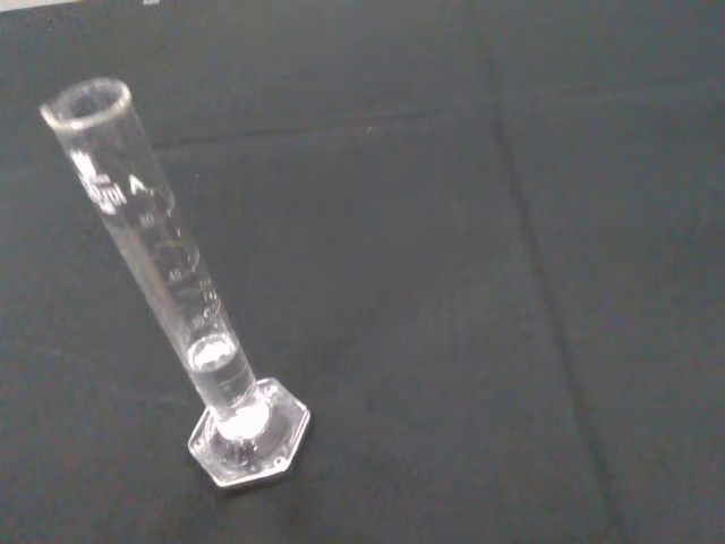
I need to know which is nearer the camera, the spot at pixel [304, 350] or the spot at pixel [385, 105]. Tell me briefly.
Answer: The spot at pixel [304, 350], by the look of it.
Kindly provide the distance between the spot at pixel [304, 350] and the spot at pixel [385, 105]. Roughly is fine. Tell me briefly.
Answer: Looks like 0.25 m.
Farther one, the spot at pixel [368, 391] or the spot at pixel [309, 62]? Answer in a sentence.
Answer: The spot at pixel [309, 62] sits farther back.
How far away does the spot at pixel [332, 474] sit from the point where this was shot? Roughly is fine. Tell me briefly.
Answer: Looks like 0.33 m.
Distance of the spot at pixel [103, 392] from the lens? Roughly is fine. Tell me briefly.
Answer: Roughly 0.39 m.
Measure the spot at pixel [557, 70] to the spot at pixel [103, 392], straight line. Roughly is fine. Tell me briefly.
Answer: Roughly 0.42 m.
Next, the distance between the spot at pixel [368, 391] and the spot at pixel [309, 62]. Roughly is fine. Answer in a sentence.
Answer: They're about 0.37 m apart.
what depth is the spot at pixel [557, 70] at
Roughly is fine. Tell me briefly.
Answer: About 0.56 m from the camera.
